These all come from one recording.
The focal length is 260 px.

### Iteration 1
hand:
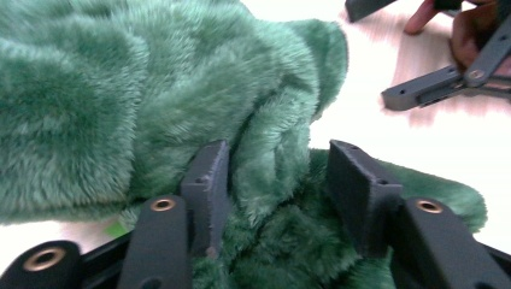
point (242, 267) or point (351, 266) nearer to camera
Point (351, 266)

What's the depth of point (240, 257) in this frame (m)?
0.114 m


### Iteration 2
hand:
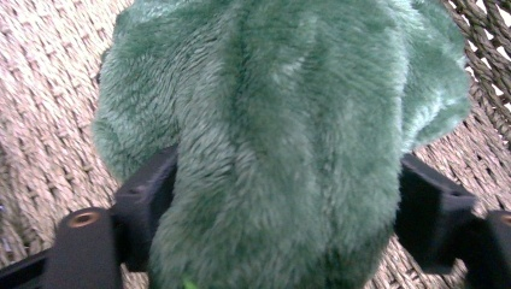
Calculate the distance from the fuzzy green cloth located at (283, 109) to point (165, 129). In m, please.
0.041 m

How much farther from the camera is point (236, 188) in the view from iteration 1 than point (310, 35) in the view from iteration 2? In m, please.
0.031 m

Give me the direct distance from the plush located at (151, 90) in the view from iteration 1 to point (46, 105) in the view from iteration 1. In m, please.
0.034 m

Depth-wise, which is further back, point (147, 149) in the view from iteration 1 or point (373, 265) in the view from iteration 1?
Point (147, 149) in the view from iteration 1

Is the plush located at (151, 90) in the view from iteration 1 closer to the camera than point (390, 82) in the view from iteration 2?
No

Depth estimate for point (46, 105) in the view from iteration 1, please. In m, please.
0.088 m

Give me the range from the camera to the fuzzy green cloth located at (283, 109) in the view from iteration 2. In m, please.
0.074 m

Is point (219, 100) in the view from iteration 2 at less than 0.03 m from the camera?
No

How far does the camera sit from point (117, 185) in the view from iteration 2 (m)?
0.143 m

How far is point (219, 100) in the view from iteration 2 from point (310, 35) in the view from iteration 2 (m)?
0.034 m

